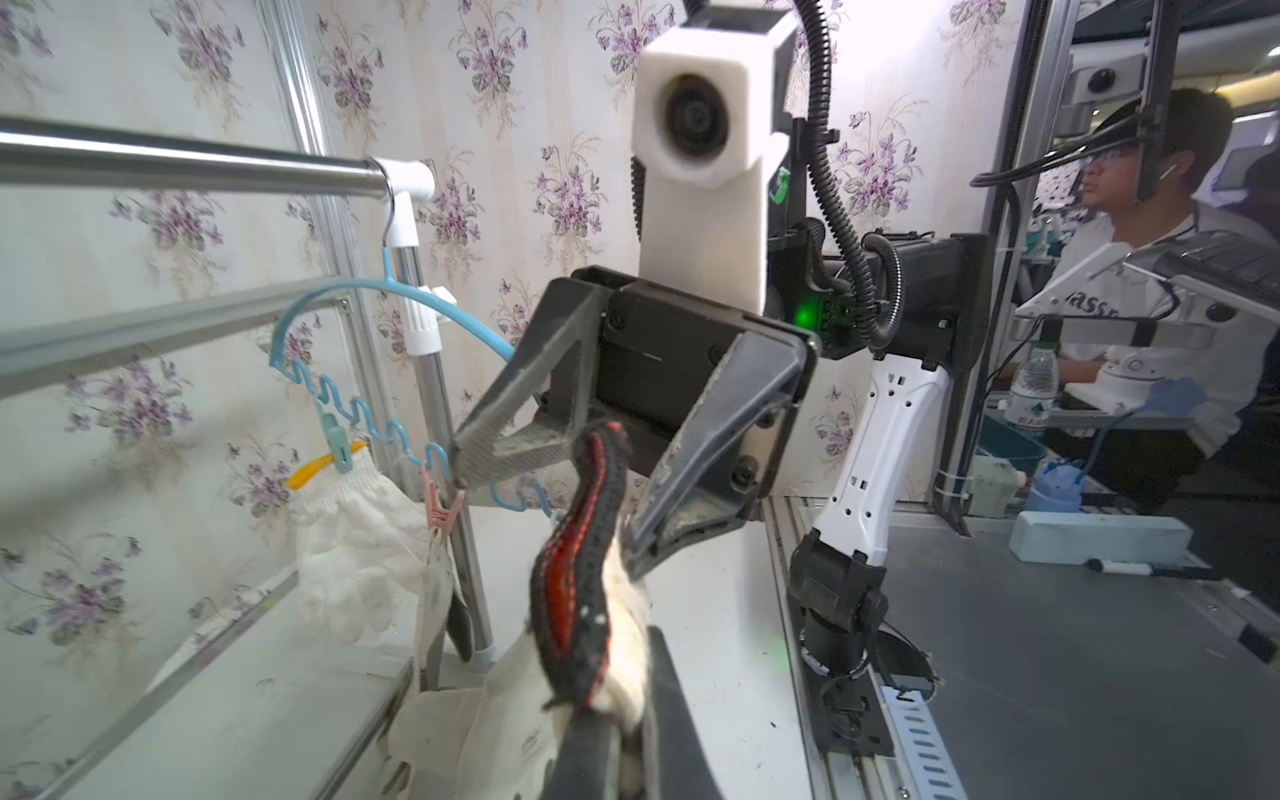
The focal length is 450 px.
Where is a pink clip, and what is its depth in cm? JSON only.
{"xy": [442, 515], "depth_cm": 39.5}
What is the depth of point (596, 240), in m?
0.731
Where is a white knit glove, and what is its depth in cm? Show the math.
Position in the image: (362, 526)
Edge pixels: (352, 455), (370, 626)
Span in pixels = √((370 − 352)² + (626 − 455)²) = 172 px
Physical span ≈ 19.5 cm
Distance from the camera = focal length × physical span / span in pixels = 450 × 19.5 / 172 = 51.0 cm
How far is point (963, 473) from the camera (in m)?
0.717
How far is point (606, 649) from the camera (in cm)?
7.0
